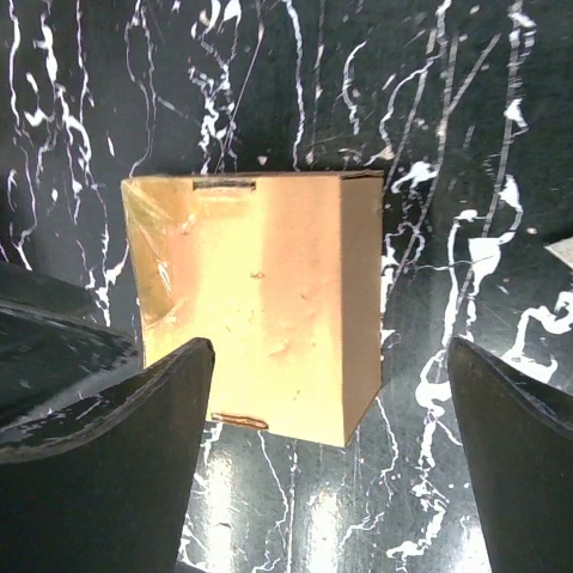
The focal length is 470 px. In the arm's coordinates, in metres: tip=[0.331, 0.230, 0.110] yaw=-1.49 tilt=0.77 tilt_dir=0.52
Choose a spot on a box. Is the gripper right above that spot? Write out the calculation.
Box: at (260, 264)
Where the gripper would land: (407, 296)
Offset right in the image ≈ -0.045 m
Offset up in the image ≈ 0.022 m
Image right, in the arm's axes = (cos(yaw), sin(yaw)) = (cos(-1.49), sin(-1.49)) = (0.081, -0.997)
Image up, in the arm's axes = (-sin(yaw), cos(yaw)) = (0.997, 0.081)
Move = offset right · image right + offset up · image up = -0.045 · (0.081, -0.997) + 0.022 · (0.997, 0.081) = (0.018, 0.047) m
Goal = tip + move = (0.331, 0.230) + (0.018, 0.047) = (0.349, 0.277) m
Distance to move = √(0.018² + 0.047²) = 0.050 m
Lined up (within 0.02 m)? 0.050 ≥ 0.02, so no
